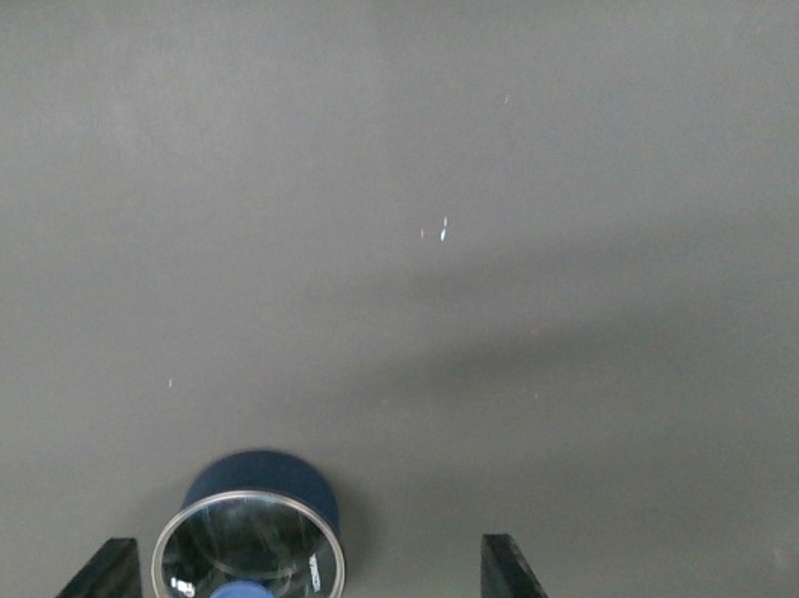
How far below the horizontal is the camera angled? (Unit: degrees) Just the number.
75
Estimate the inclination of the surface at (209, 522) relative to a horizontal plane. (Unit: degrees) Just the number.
19
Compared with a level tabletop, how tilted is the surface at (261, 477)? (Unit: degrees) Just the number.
86
